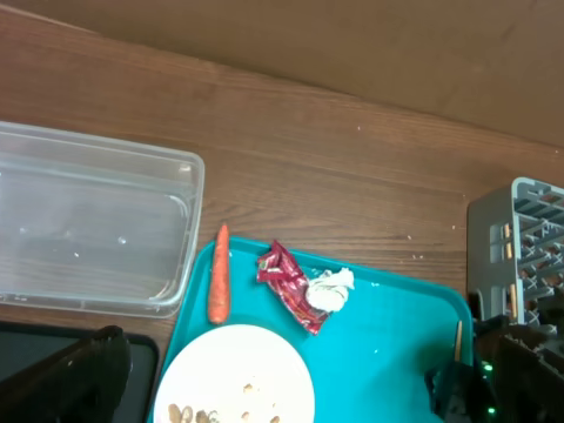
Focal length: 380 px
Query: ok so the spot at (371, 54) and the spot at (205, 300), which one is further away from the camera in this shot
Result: The spot at (371, 54) is deeper.
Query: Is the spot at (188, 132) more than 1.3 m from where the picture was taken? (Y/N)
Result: N.
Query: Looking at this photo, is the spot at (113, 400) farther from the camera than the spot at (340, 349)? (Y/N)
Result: N.
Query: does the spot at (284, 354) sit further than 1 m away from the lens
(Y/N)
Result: N.
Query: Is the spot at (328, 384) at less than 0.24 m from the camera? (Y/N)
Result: N.
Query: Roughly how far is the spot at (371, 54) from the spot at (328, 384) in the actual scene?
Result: I'd say 0.50 m.
